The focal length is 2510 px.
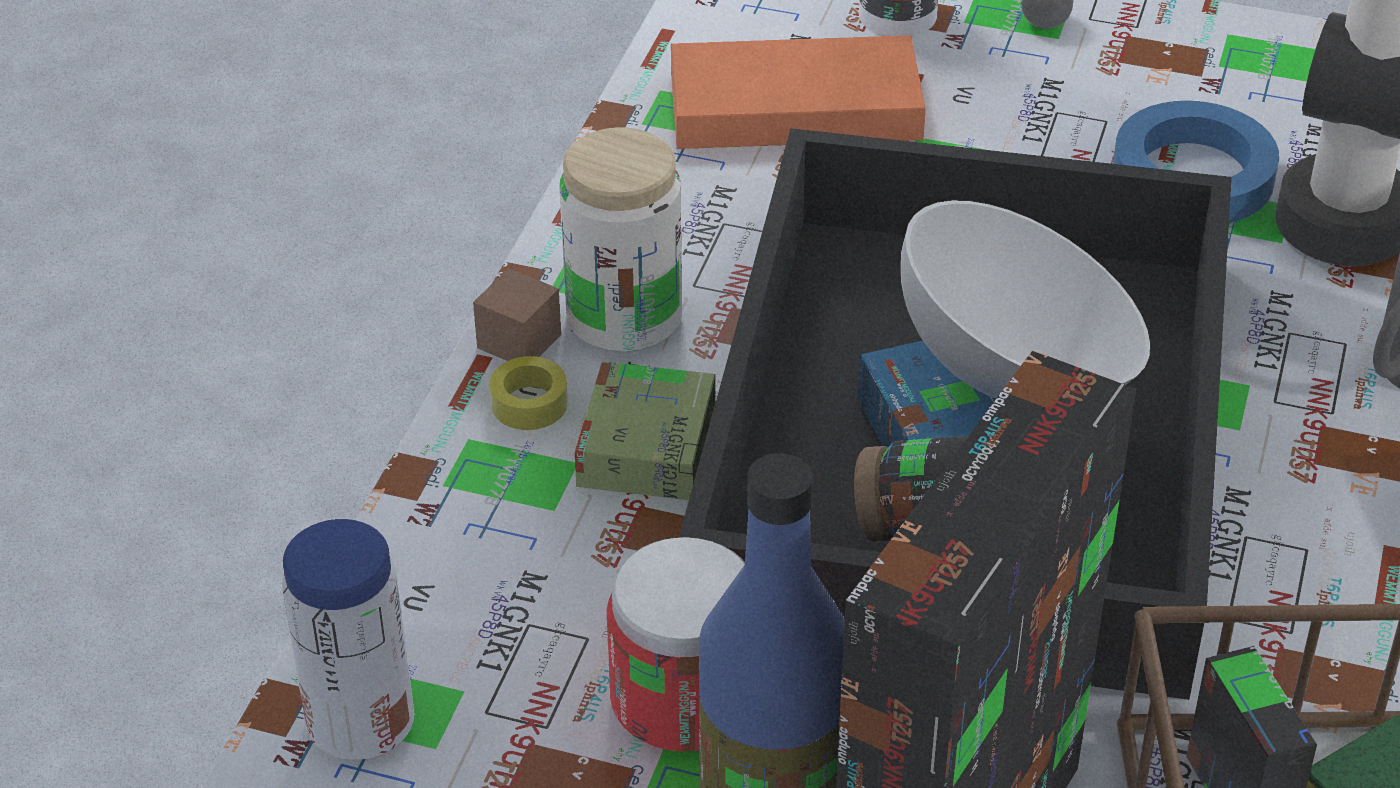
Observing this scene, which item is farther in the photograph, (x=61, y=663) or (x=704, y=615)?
(x=61, y=663)

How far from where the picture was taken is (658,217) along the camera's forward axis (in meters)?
1.595

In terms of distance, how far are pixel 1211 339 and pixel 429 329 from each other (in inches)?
53.63

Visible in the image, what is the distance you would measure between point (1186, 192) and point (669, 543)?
492 mm

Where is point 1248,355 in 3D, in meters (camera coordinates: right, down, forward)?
(0.364, -0.026, 1.663)

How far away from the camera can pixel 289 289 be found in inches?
111.26

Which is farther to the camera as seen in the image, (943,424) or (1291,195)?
(1291,195)

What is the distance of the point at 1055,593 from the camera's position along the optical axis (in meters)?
1.212

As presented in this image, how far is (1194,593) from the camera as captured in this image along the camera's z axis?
55.29 inches

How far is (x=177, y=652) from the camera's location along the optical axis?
2.428m

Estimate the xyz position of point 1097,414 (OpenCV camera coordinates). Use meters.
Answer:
(0.190, 0.010, 1.196)

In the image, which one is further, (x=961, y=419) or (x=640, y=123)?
(x=640, y=123)

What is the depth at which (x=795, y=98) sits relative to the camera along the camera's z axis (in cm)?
182.6

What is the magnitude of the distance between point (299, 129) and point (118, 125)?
22.2cm

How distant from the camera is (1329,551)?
60.27 inches

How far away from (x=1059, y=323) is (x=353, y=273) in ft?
4.554

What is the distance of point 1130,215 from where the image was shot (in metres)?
1.704
